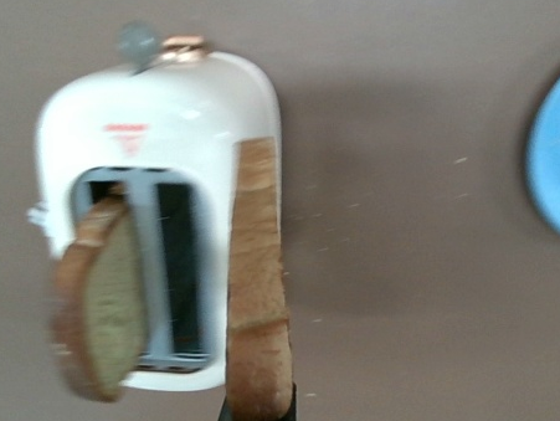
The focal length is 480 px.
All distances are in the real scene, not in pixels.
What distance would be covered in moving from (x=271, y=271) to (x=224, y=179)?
13.5 centimetres

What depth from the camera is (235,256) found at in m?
0.159

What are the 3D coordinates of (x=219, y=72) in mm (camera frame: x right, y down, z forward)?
(-41, -94, 332)

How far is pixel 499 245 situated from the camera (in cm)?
45.2

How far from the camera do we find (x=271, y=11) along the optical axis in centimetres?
39.6

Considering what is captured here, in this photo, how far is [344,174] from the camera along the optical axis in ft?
1.444

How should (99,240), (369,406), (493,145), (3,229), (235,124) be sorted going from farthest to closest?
1. (369,406)
2. (3,229)
3. (493,145)
4. (235,124)
5. (99,240)

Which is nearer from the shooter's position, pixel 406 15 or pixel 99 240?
pixel 99 240

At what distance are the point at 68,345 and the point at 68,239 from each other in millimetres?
78

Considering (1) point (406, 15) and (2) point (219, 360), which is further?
(1) point (406, 15)

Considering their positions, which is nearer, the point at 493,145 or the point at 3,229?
the point at 493,145

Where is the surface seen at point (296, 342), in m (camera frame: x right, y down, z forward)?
(0.017, 0.141, 0.512)

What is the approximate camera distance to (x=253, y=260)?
6.19 inches

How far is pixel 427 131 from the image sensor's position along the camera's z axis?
16.50 inches

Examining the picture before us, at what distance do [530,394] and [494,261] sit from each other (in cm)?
17.5

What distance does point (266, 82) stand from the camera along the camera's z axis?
40.1 cm

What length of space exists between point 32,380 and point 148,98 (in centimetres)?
45.1

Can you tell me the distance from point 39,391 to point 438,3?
1.942ft

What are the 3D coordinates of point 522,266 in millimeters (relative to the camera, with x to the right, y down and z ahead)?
(235, 54, 457)

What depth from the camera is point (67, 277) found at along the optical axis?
243 millimetres

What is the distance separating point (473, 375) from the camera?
50.8cm

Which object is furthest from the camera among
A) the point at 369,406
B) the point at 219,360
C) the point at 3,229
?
the point at 369,406

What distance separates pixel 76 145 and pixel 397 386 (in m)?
0.418
